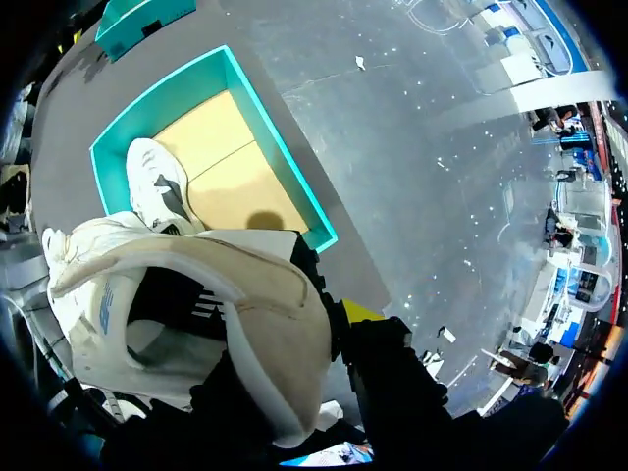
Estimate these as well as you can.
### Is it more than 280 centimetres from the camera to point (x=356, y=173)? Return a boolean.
false

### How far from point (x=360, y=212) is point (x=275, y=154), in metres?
1.054

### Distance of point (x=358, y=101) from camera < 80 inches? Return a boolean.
true

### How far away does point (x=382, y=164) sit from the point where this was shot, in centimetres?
131.3

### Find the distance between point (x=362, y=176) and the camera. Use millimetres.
1285

